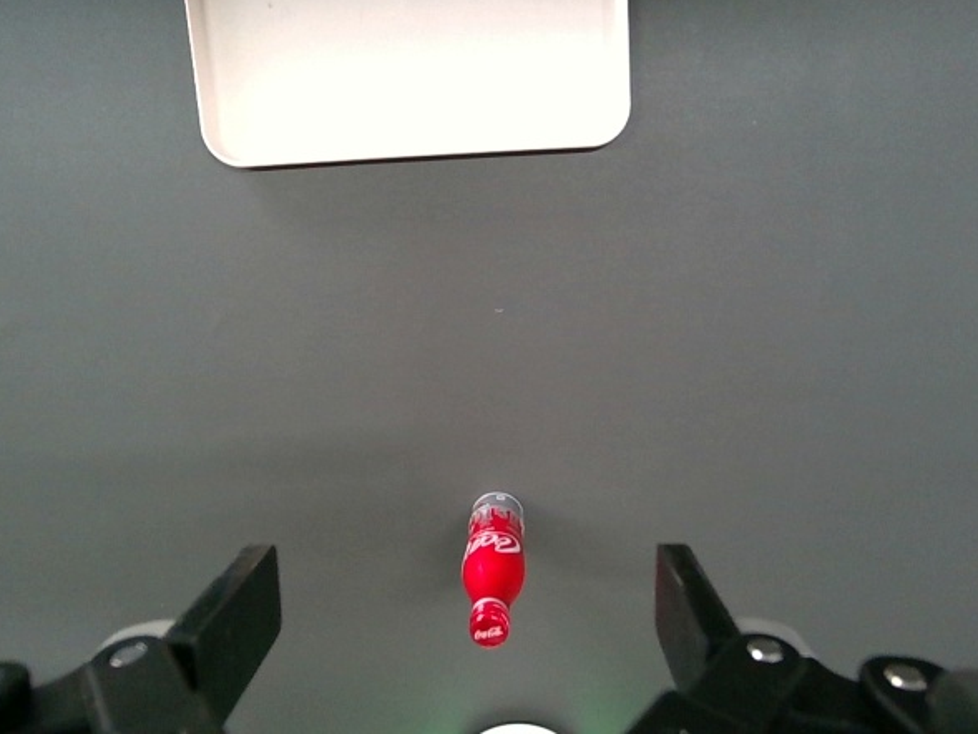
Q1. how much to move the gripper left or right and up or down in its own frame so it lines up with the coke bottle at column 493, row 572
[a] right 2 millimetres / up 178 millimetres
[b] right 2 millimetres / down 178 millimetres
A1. b

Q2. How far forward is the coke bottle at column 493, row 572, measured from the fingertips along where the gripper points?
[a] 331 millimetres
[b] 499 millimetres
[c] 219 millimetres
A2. a

